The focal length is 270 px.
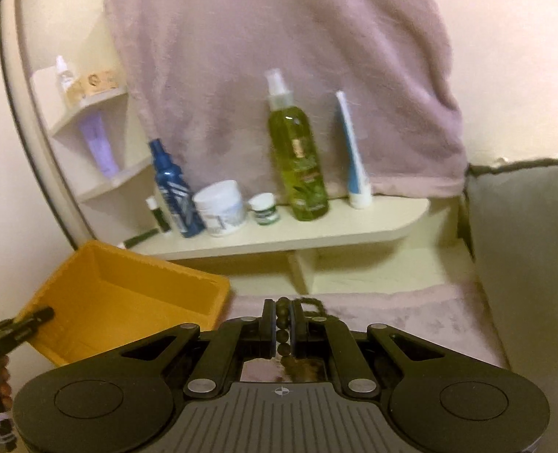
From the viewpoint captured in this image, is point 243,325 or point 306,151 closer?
point 243,325

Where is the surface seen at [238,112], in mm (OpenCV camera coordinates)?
(-51, -146, 329)

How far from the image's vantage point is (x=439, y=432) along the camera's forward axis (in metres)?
0.04

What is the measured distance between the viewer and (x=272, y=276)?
43.1 centimetres

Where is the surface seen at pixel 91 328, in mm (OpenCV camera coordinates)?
(-288, 151, 330)

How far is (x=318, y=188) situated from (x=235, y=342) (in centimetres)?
26.3

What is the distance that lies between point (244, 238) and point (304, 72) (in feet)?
0.71

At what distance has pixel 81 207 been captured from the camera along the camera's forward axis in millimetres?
387

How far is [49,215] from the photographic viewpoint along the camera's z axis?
484 mm

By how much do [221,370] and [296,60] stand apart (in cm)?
31.7

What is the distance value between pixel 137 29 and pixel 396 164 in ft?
1.34

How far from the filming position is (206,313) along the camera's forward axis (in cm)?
38.2

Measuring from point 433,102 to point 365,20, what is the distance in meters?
0.12

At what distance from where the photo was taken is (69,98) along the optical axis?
29.9cm

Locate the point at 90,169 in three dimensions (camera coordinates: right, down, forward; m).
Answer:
(-0.337, -0.106, 0.403)

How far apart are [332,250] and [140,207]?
36.1 cm

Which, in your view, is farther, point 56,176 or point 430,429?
point 56,176

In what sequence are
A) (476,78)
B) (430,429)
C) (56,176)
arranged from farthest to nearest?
1. (56,176)
2. (476,78)
3. (430,429)

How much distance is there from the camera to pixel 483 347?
20.6cm

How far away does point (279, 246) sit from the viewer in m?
0.32

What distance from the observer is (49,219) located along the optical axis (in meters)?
0.48

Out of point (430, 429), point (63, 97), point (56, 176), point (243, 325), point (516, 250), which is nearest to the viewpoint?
point (430, 429)

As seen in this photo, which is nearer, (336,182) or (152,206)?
(336,182)
